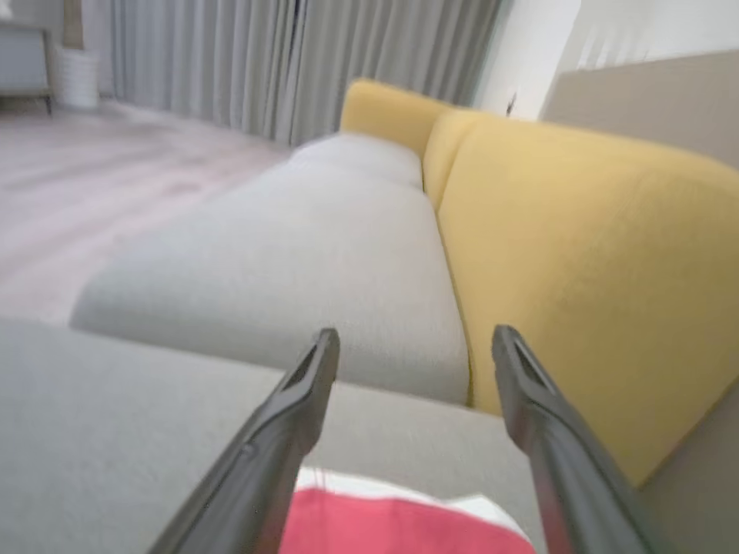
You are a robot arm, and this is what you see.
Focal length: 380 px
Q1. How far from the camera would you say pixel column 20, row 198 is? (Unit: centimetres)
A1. 142.6 centimetres

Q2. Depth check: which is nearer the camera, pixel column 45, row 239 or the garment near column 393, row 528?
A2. the garment near column 393, row 528

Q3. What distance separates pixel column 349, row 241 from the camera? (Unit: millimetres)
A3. 750 millimetres

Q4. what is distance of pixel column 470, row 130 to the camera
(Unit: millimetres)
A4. 1405 millimetres

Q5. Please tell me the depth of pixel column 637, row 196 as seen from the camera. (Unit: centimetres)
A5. 38.3 centimetres

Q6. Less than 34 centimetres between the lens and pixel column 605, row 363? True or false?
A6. false

